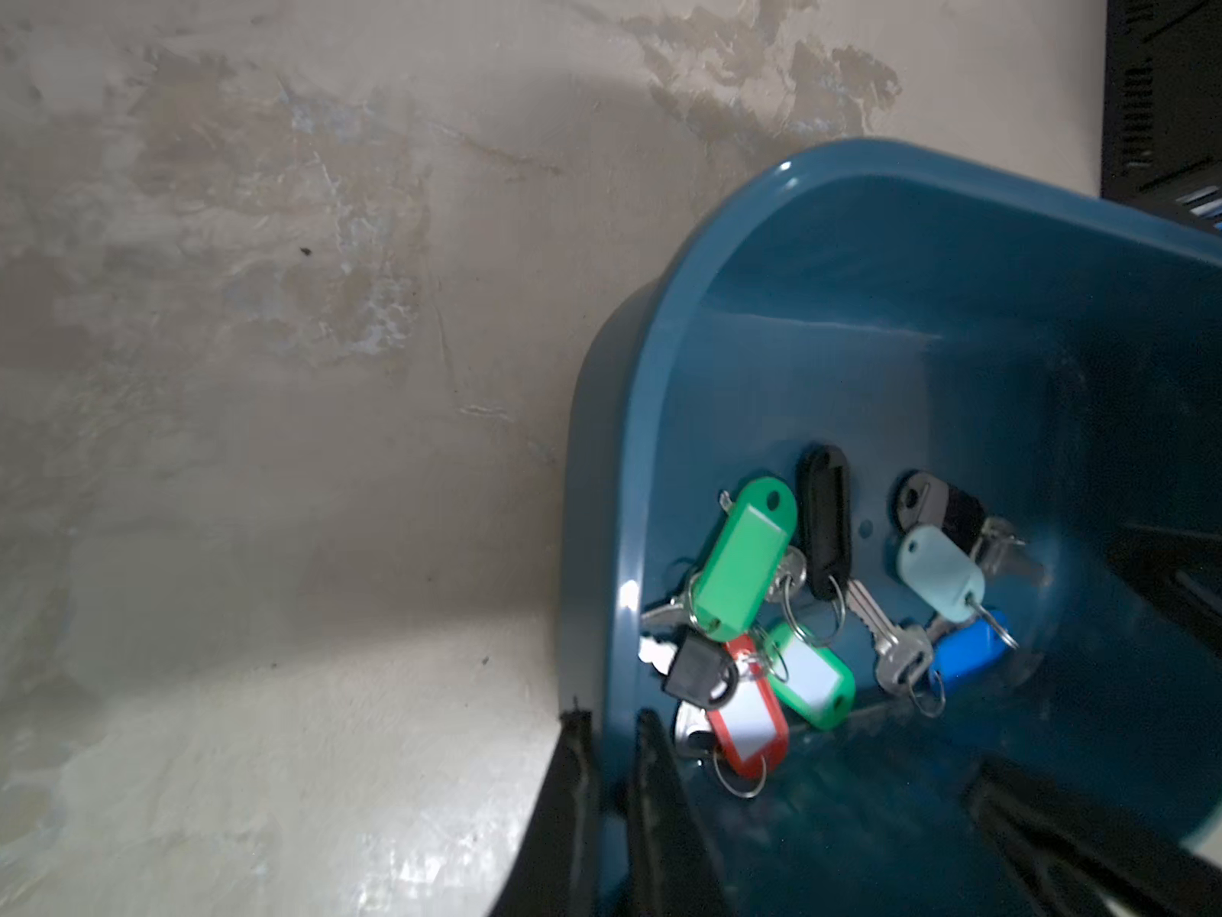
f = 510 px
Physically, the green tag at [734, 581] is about 5.4 centimeters in length.
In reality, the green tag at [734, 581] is 2.3 centimeters wide.
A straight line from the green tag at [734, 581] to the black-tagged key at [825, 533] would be 4.2 centimeters long.
